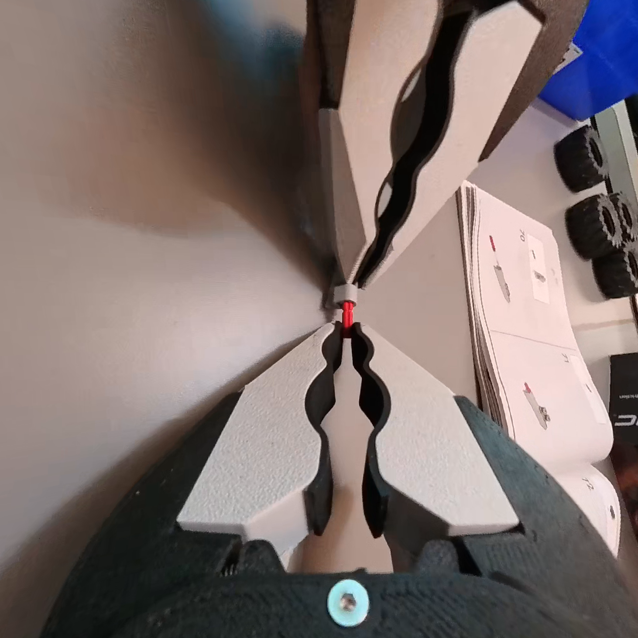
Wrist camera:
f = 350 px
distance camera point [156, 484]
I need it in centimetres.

7.0

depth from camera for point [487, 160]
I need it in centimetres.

27.0

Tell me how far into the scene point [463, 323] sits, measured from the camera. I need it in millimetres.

208

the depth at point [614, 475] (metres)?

0.265

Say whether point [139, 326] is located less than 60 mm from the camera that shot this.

No.

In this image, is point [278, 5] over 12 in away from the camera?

No.

